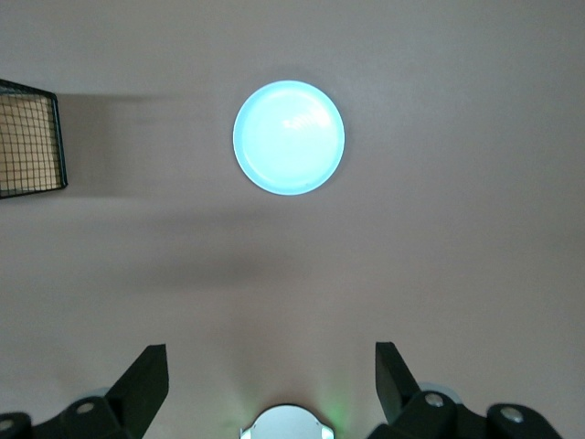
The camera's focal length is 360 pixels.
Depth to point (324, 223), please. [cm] 64
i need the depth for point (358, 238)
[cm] 64
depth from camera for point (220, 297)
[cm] 67
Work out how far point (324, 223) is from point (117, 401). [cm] 54
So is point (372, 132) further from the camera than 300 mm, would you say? Yes.
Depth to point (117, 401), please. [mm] 113
